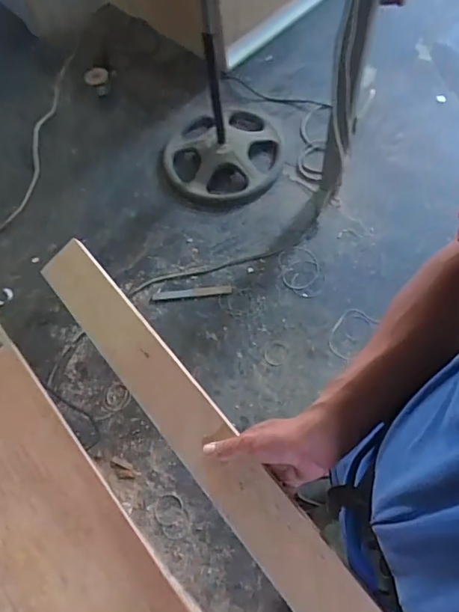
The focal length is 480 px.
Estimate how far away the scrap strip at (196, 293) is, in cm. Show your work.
Endpoints: (151, 297), (232, 289)
Real size ≈ 28.4 cm
Size in the image = √((232 - 151)² + (297 - 289)²) = 81 px
Depth = focal length · real size / size in the image = 480 · 28.4 / 81 = 168.3 cm
